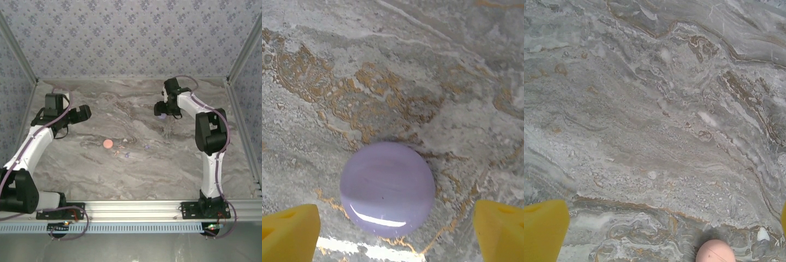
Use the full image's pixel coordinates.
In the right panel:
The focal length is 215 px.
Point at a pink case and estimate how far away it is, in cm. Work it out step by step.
Pixel: (715, 252)
Edge pixels: (698, 250), (732, 250)
Size in pixels = 732 - 698 = 34 px
Actual size ≈ 4.1 cm
Distance from the camera = focal length · actual size / size in pixels = 215 · 4.1 / 34 = 25.9 cm
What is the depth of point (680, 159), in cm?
28.1
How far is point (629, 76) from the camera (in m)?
0.28
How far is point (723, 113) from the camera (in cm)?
32.4
